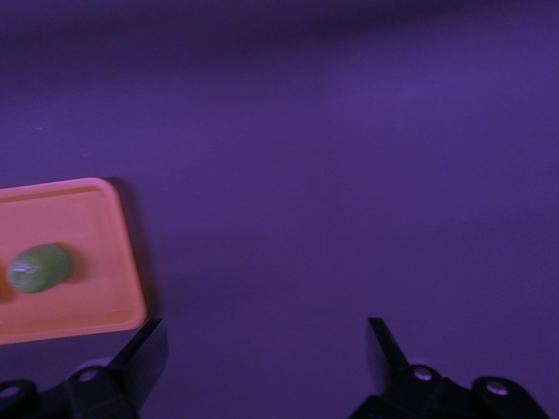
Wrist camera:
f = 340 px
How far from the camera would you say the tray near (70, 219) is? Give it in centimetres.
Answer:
around 55.8 cm
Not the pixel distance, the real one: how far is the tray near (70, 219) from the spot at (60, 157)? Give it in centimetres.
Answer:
around 10.2 cm
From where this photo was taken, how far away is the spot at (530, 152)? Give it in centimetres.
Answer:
around 53.2 cm
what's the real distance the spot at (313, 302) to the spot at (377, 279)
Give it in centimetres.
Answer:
around 11.8 cm
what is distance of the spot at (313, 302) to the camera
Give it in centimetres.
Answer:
around 59.0 cm
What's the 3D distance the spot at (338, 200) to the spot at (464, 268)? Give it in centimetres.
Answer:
around 25.1 cm
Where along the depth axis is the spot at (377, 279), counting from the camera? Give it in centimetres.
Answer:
around 58.0 cm
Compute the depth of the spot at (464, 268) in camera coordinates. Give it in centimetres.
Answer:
around 57.6 cm
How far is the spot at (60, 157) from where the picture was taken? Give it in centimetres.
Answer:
around 53.6 cm
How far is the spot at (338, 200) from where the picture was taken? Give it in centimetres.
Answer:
around 55.0 cm
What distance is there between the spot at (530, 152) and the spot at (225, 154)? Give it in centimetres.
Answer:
around 48.4 cm
